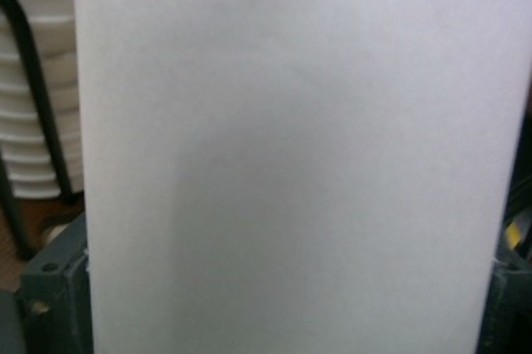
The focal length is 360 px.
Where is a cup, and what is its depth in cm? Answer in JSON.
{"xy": [305, 198], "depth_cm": 4.6}
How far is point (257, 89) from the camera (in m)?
0.044
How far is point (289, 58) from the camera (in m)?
0.043
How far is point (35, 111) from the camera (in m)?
0.152
